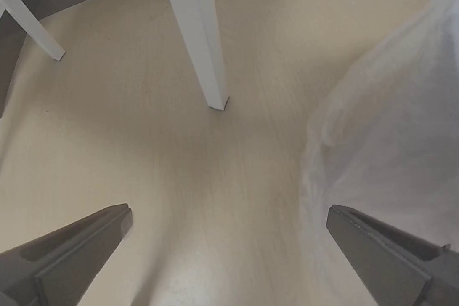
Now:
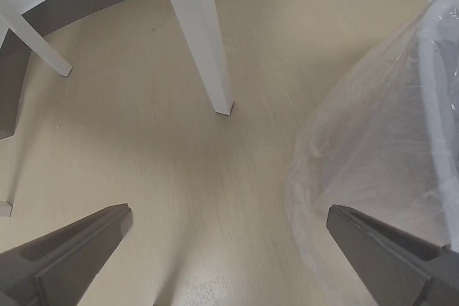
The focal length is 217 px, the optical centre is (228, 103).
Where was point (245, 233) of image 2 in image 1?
[231, 238]
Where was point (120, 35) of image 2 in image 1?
[116, 21]
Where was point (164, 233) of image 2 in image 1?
[145, 232]
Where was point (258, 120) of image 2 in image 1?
[254, 118]
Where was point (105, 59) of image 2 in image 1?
[100, 45]
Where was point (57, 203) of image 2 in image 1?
[39, 191]
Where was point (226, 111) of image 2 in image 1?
[220, 106]
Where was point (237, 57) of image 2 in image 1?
[235, 51]
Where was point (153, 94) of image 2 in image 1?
[145, 83]
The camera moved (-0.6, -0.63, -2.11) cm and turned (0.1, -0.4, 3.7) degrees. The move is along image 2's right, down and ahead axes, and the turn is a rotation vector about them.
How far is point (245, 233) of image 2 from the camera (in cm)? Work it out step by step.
Match in image 1: (231, 238)
Lens distortion: too large to triangulate
Depth by eye ≈ 26.5 cm
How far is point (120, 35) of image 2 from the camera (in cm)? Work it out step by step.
Match in image 1: (116, 21)
Lens distortion: too large to triangulate
Depth by eye ≈ 44.2 cm
